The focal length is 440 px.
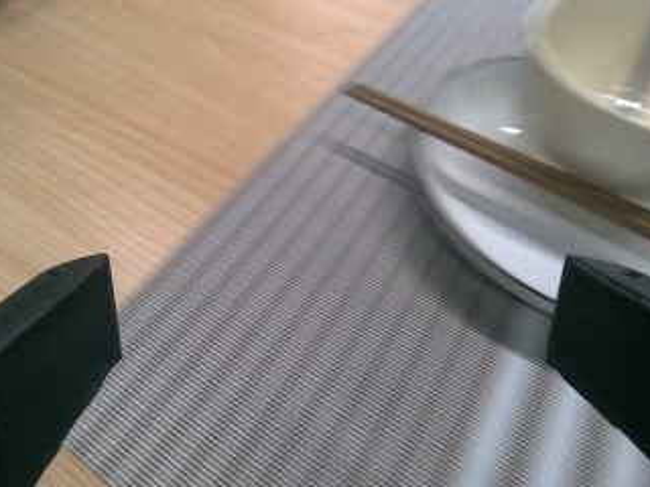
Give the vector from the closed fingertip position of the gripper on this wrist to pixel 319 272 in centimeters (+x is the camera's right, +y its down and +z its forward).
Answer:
(-0.3, 0.5, 9.5)

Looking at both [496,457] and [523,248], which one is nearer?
[496,457]

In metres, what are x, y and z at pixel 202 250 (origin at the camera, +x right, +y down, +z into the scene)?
(-0.060, 0.003, 0.209)

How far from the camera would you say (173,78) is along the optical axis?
28.6 cm

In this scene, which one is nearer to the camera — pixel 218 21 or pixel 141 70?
pixel 141 70

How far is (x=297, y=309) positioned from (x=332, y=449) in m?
0.059

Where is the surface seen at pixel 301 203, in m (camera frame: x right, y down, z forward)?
(-0.013, -0.021, 0.231)

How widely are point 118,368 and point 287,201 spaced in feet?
0.371

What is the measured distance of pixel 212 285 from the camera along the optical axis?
0.199 meters

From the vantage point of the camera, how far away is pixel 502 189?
0.780 feet

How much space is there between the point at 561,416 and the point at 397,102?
0.521 feet

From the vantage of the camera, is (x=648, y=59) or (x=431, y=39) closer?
(x=648, y=59)

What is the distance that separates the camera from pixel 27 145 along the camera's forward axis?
0.242 m

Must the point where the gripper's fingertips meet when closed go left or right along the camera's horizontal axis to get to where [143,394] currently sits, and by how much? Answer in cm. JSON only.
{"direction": "left", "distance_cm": 7.2}

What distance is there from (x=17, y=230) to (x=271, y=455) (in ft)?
0.545

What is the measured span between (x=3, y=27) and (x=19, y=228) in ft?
0.675

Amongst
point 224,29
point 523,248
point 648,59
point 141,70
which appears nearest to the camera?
point 523,248

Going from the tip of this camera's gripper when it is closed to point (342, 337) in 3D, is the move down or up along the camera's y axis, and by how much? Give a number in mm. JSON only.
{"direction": "down", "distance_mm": 32}

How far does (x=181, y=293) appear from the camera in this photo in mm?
195

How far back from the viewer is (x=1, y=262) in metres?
0.197

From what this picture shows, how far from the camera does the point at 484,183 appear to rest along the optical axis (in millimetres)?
239

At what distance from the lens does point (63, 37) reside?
1.008 feet

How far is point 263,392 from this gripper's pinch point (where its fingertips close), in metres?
0.083

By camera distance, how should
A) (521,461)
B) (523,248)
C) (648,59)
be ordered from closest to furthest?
(521,461), (523,248), (648,59)

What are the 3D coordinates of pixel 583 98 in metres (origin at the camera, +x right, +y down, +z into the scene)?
(0.101, -0.057, 0.179)

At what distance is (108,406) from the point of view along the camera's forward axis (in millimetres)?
164

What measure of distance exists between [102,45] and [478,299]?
30.1cm
